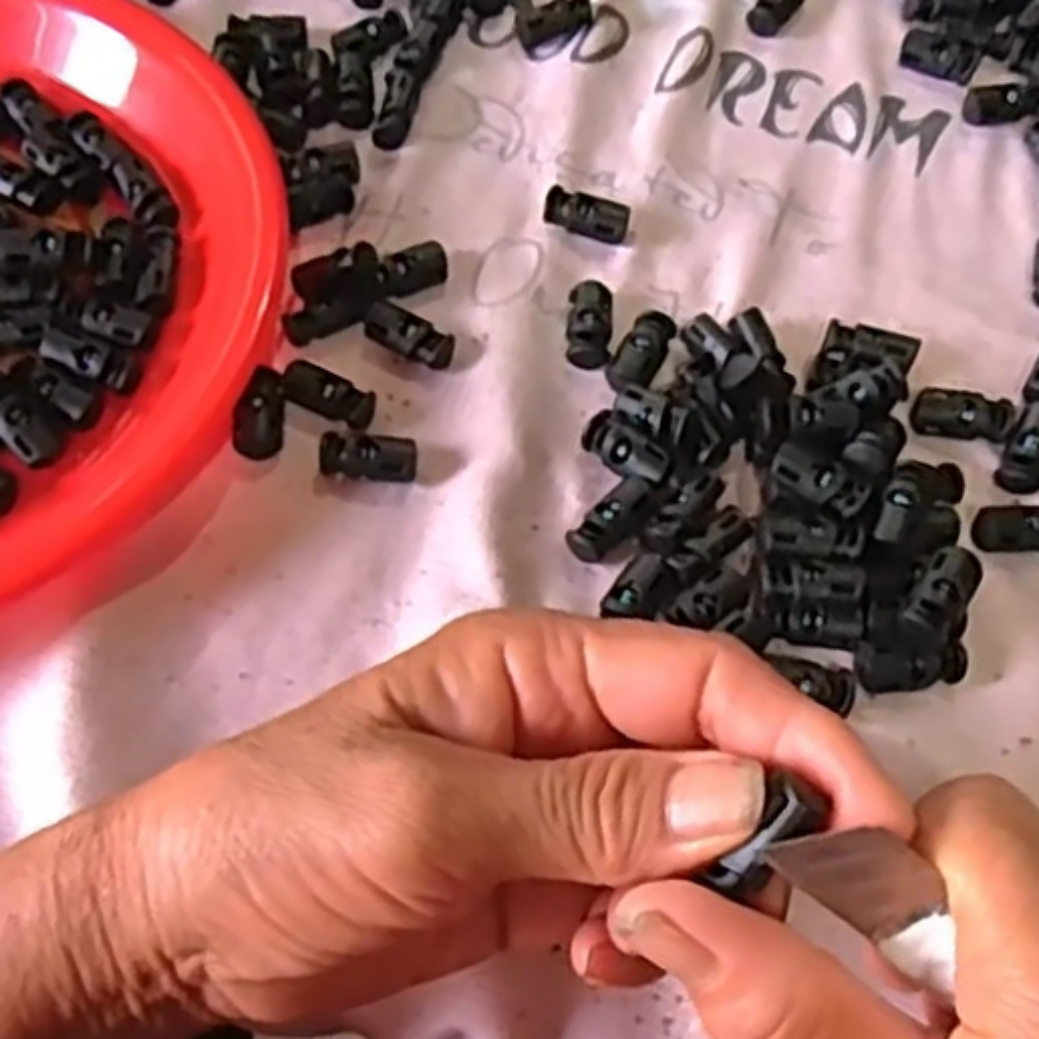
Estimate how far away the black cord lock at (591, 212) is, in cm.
37.0
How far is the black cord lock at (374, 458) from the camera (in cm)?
33.0
